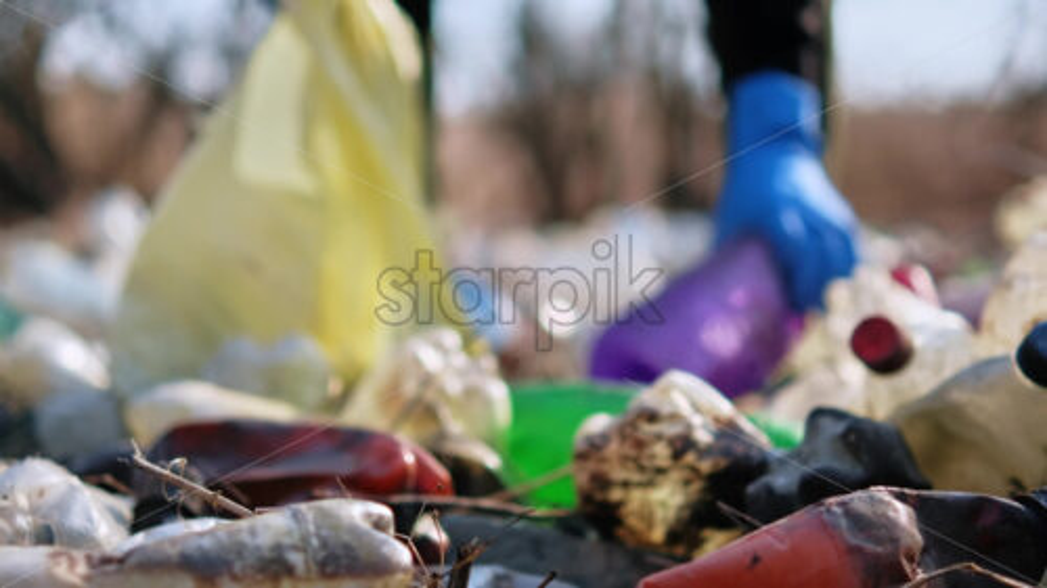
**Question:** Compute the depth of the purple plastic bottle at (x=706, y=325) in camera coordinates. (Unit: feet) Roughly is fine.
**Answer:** Roughly 4 feet.

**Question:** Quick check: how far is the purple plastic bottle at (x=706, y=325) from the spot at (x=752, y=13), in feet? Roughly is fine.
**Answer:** Roughly 1 foot.

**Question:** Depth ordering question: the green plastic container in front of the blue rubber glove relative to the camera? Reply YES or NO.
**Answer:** YES.

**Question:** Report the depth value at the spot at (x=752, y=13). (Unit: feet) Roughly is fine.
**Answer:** Roughly 5 feet.

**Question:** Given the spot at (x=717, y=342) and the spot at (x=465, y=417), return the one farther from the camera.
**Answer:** The spot at (x=717, y=342).

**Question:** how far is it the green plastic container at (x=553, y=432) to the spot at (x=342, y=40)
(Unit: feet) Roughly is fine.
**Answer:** Roughly 1 foot.

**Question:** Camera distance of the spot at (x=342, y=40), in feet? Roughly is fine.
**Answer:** Roughly 4 feet.

